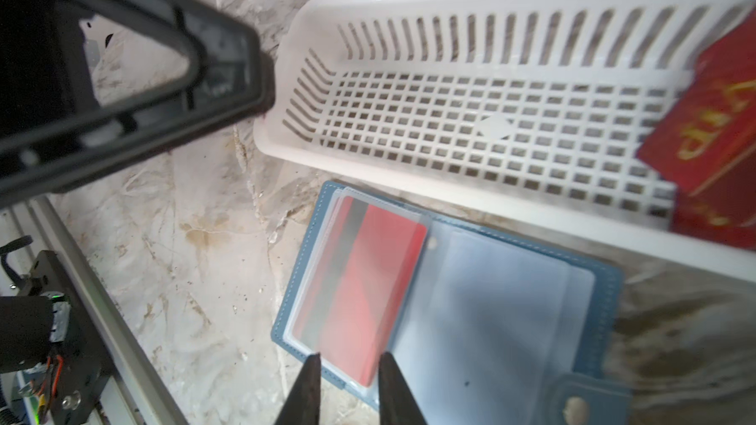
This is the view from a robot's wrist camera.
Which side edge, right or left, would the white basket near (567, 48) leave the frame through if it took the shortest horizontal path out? Right
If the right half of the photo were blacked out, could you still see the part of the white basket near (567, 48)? No
